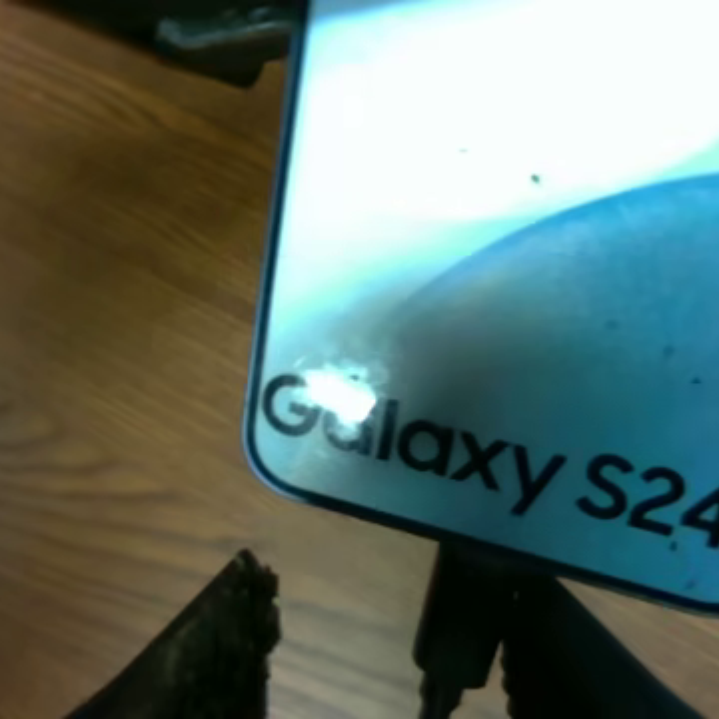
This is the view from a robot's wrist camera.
I want to touch the phone near <604, 188>. How should I move, in my own frame, in centimeters? Answer in a sentence.
Answer:
The fingertips need to go 2.2 cm right, 5.8 cm up and 0.0 cm forward.
